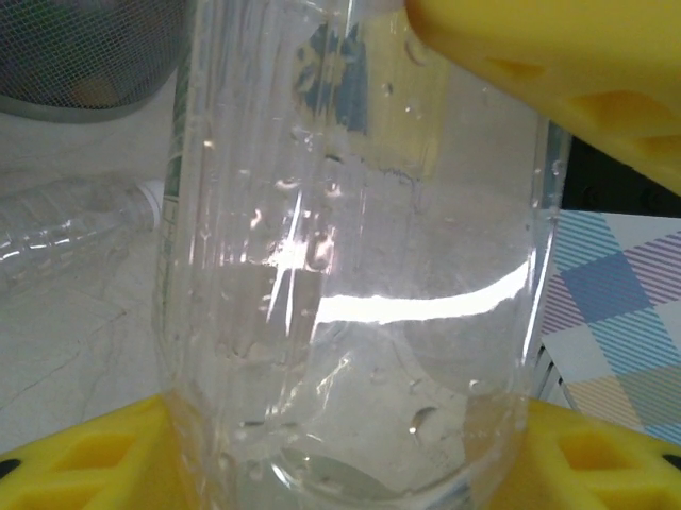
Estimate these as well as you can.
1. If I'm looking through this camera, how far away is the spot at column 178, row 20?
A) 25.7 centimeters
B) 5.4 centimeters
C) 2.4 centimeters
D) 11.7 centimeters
A) 25.7 centimeters
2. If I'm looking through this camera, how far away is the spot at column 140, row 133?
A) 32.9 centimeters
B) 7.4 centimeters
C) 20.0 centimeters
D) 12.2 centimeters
A) 32.9 centimeters
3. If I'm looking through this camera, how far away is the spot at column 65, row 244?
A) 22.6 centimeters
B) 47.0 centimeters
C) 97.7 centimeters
A) 22.6 centimeters
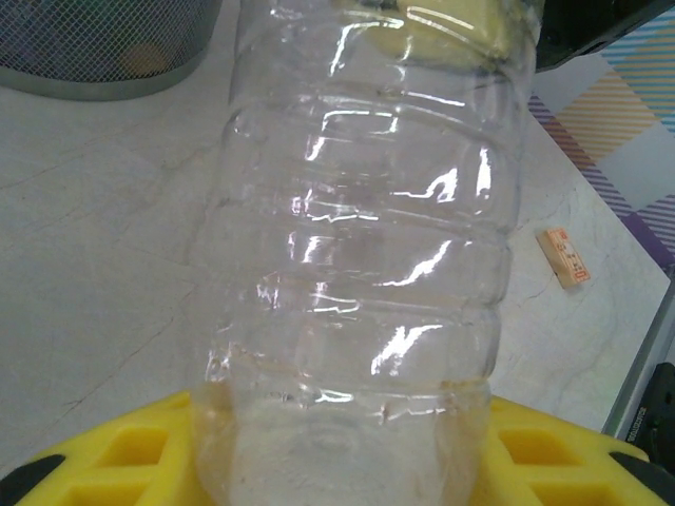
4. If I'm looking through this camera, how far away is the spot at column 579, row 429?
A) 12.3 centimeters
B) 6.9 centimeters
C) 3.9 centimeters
B) 6.9 centimeters
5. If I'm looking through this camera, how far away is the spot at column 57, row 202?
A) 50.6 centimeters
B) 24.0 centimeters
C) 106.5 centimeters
B) 24.0 centimeters
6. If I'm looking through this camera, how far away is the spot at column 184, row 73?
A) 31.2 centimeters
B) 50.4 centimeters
A) 31.2 centimeters
